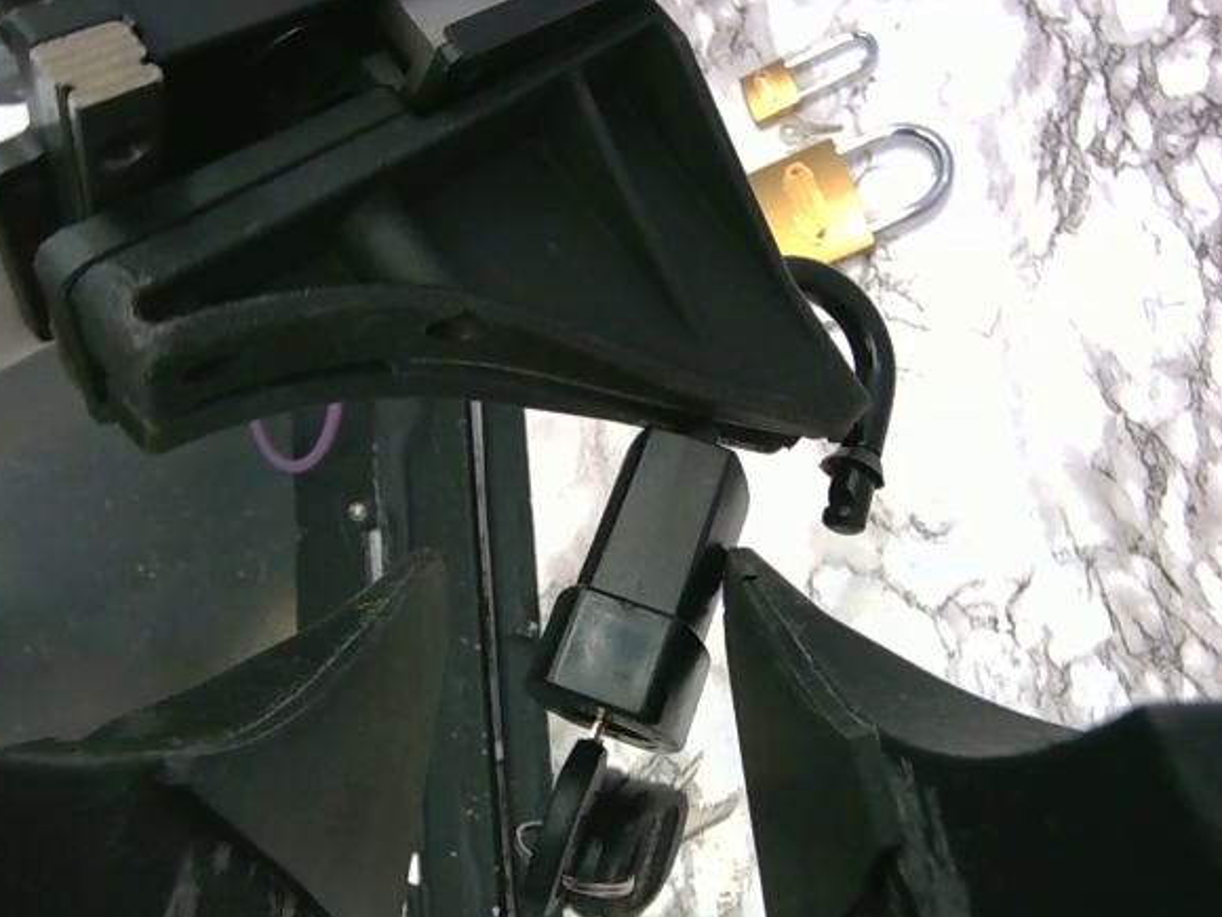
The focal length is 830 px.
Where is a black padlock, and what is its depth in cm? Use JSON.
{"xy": [622, 658], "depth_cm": 12.6}
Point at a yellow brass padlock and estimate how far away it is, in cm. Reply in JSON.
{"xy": [772, 93], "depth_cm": 45.6}
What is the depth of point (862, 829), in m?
0.063
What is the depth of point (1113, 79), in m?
0.405
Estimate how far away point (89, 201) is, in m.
0.090
